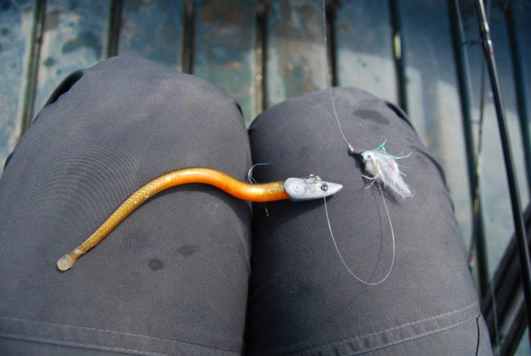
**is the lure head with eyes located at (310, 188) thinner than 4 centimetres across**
Yes

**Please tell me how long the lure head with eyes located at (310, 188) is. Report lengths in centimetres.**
5.1

